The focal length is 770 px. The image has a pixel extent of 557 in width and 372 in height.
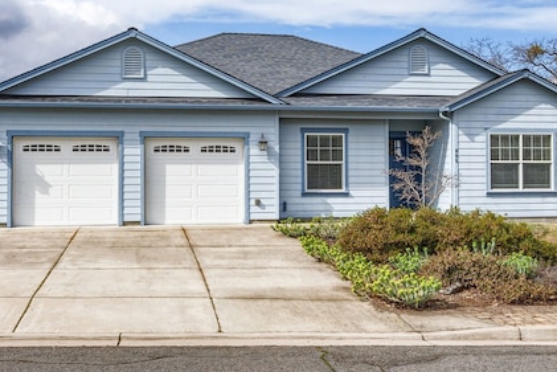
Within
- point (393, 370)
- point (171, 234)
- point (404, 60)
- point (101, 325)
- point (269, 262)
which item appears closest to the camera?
point (393, 370)

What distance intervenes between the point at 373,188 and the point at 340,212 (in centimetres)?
108

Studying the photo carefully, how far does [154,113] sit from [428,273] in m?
9.54

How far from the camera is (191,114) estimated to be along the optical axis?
61.1ft

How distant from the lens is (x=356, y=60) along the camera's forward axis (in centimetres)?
2021

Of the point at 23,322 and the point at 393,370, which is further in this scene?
the point at 23,322

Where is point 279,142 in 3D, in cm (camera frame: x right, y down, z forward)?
(4, -110, 1946)

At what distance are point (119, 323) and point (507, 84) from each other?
13.4 metres

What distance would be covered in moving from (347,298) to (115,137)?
9729mm

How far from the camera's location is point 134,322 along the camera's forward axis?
8.85 metres

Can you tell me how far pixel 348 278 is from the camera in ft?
37.8

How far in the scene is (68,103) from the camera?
1773 cm

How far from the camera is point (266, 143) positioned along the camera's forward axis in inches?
739

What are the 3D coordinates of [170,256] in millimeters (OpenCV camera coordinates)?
(-1906, 1232, 13749)

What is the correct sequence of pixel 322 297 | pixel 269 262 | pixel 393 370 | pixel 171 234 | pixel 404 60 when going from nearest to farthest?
pixel 393 370, pixel 322 297, pixel 269 262, pixel 171 234, pixel 404 60

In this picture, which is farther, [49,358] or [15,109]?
[15,109]

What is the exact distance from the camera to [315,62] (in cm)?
2353

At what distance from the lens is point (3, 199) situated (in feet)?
58.8

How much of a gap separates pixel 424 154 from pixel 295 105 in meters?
3.60

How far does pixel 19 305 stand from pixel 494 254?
23.3ft

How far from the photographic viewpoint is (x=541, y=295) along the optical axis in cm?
998

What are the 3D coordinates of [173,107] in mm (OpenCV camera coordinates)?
(-2441, -1829, 18152)

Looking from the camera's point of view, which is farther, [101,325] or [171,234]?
[171,234]
